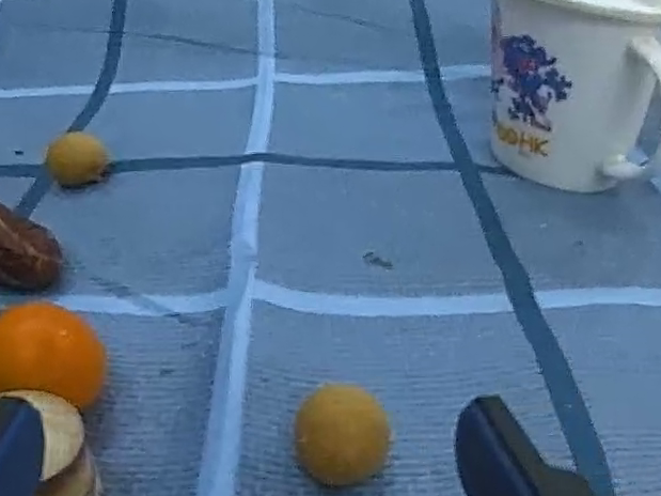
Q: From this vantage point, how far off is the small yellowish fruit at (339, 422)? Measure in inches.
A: 6in
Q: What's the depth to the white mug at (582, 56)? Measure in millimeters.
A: 248mm
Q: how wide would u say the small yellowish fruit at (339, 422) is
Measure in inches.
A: 1in
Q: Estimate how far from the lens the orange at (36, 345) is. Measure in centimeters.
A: 17cm
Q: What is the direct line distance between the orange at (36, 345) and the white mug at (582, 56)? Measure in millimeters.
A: 242mm
